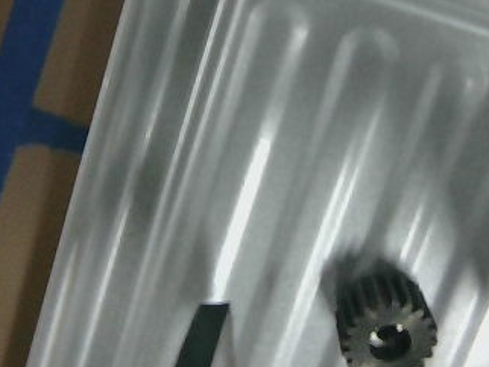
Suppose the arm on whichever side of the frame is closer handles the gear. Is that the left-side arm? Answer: no
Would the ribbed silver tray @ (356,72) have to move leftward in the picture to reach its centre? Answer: yes
